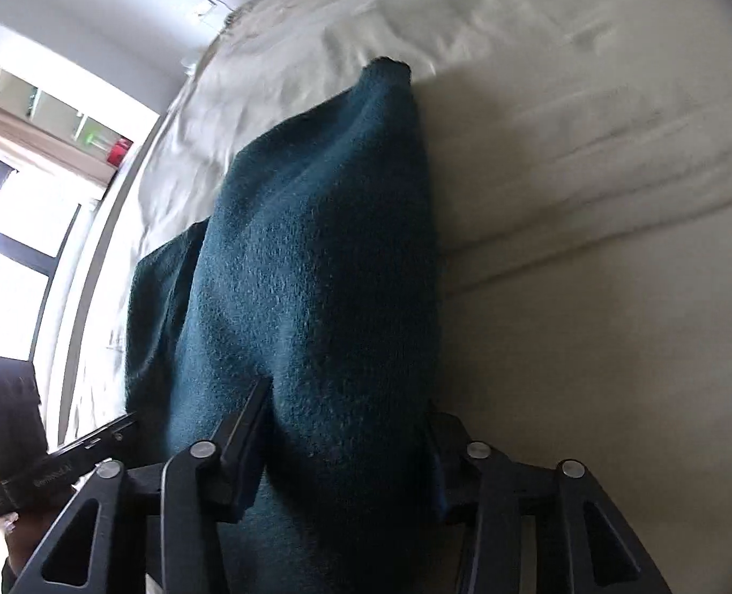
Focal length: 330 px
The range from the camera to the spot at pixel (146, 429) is 7.1 in.
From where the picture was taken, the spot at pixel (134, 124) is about 65.0 in away.
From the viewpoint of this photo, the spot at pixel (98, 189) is 74.1 in away.
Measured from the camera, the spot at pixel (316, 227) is 4.0 in away.
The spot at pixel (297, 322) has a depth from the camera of 3.8 in.
